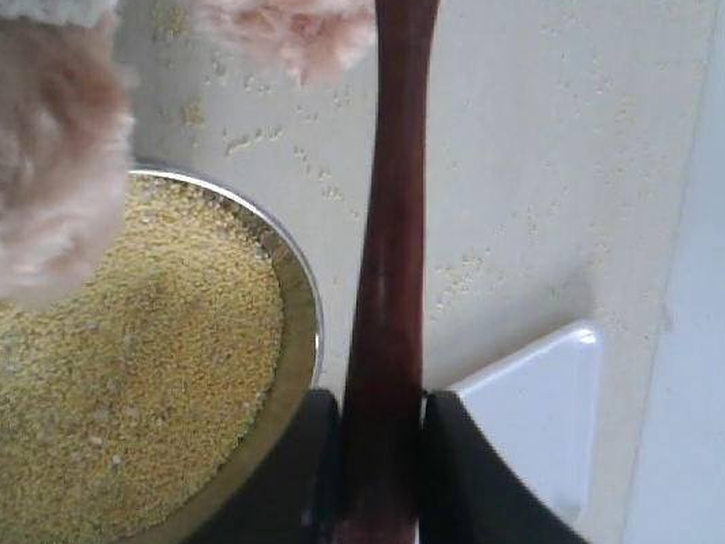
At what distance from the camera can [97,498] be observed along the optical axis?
0.227m

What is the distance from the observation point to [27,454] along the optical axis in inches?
8.29

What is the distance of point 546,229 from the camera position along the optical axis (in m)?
0.396

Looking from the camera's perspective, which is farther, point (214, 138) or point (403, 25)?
point (214, 138)

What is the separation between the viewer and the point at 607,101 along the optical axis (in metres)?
0.392

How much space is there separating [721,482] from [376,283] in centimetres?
51.4

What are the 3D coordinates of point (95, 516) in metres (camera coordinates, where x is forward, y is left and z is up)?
(0.227, 0.088, -0.080)

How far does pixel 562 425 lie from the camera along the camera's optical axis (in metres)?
0.476

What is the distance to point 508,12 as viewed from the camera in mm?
323

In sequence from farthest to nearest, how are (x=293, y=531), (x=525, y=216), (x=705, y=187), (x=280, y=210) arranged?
(x=705, y=187), (x=525, y=216), (x=280, y=210), (x=293, y=531)

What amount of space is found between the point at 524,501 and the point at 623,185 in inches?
15.28

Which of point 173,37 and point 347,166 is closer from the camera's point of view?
point 173,37

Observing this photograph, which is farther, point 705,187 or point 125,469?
point 705,187

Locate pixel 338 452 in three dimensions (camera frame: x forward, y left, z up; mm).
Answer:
(99, 4, -27)

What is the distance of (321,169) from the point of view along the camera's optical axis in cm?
28.7

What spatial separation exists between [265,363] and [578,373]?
0.952 feet

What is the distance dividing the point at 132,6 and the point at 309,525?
20.0 centimetres

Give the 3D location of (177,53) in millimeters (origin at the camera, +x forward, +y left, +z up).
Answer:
(237, 64, 76)

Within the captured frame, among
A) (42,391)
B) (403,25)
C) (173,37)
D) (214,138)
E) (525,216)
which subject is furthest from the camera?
(525,216)

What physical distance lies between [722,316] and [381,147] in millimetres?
452

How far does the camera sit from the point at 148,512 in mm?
235

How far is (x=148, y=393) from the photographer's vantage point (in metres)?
0.232

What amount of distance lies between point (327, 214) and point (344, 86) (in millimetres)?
55
